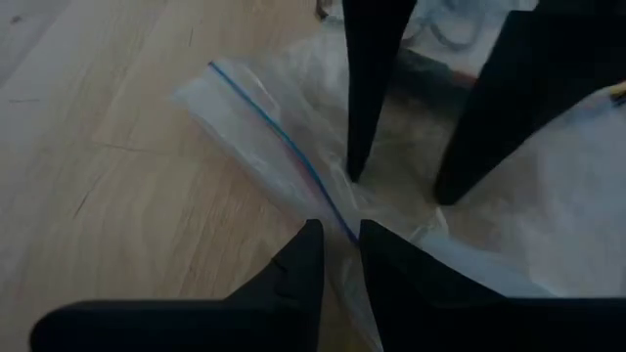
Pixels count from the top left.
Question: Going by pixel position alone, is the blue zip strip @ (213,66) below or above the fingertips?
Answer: The blue zip strip @ (213,66) appears above the fingertips in the camera image.

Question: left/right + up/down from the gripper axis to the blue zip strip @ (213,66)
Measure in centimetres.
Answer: Go 5.8 cm to the left and 5.4 cm up.

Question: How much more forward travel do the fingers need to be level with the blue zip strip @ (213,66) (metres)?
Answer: I'd say 0.059 m.

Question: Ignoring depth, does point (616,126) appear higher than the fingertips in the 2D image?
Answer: Yes.

